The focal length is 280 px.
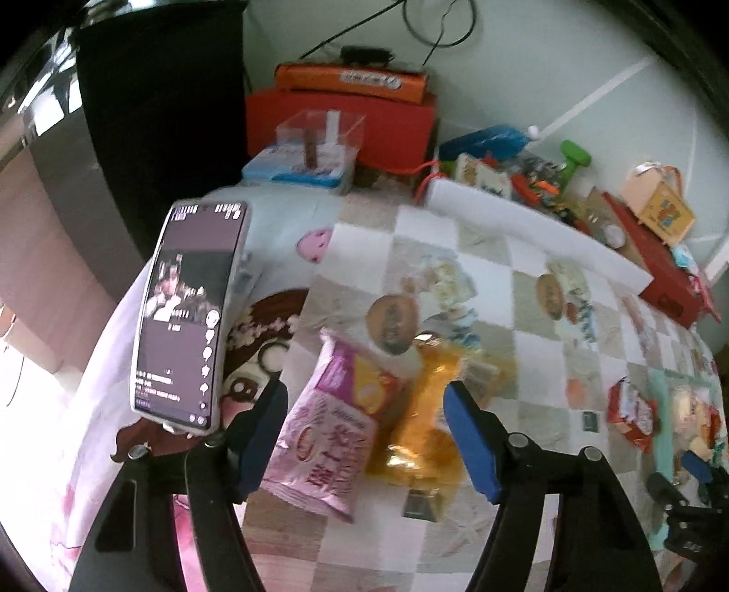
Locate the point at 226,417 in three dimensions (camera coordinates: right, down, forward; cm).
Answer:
(-9.0, 6.9, 16.0)

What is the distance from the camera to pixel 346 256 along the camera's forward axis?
0.790 feet

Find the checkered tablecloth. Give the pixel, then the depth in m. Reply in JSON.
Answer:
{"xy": [524, 296], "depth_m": 0.241}

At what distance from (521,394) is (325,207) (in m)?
0.27

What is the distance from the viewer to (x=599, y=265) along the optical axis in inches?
11.66

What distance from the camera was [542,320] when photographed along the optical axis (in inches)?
9.10

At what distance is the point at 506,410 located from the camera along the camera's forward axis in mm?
184

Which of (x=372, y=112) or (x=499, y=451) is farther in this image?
(x=372, y=112)

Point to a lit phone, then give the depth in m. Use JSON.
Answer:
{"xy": [189, 314], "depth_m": 0.160}

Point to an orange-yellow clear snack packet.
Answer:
[422,424]

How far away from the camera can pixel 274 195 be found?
30.1 cm

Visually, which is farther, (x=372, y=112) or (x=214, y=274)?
(x=372, y=112)

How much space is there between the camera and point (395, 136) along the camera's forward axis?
13.97 inches

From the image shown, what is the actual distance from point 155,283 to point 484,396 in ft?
0.75

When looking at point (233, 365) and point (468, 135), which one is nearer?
point (233, 365)

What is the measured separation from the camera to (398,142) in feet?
1.18

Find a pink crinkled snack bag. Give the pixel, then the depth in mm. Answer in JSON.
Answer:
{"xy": [326, 437], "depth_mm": 125}

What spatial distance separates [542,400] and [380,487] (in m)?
0.15

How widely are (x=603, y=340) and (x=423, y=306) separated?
22.6 cm

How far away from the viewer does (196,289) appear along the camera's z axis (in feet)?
0.54

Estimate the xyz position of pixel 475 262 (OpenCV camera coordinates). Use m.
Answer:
(0.108, -0.049, 0.251)
